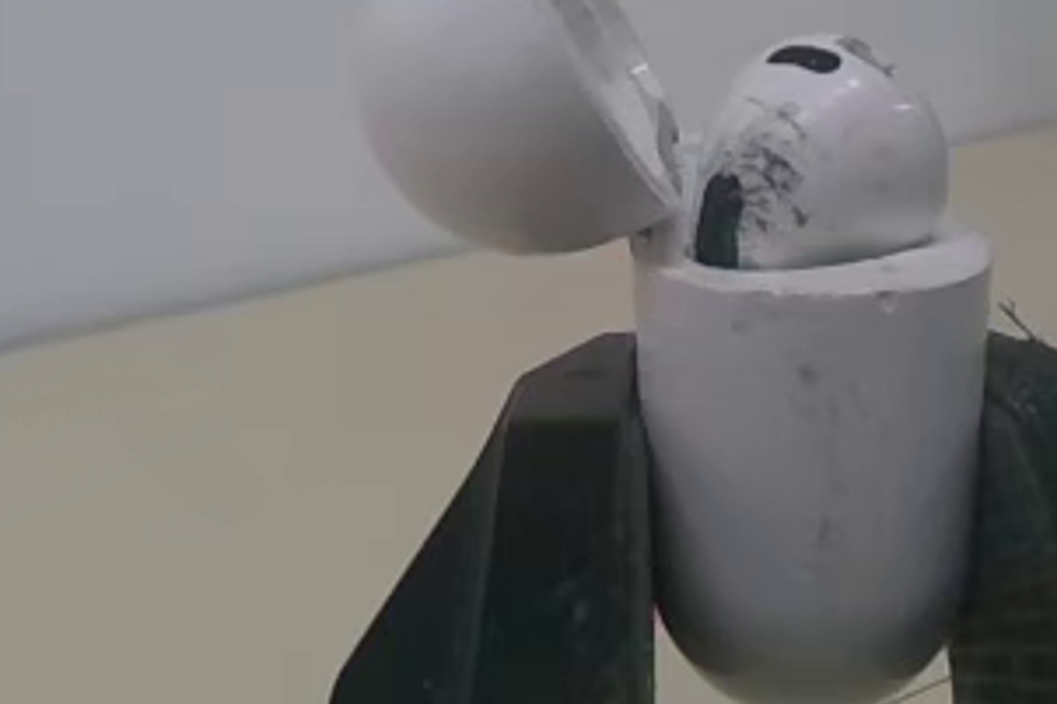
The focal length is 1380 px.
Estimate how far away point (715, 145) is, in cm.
7.8
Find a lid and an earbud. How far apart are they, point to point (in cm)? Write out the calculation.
Lid: at (509, 92), depth ~ 7.2 cm
Earbud: at (820, 155), depth ~ 7.5 cm
Offset across the image ~ 1.7 cm
Depth offset = 7.5 - 7.2 = 0.3 cm
Total distance = sqrt(offset across the image**2 + depth offset**2) = sqrt(1.7**2 + 0.3**2) = 1.7 cm
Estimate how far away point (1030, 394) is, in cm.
7.8
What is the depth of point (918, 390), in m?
0.075
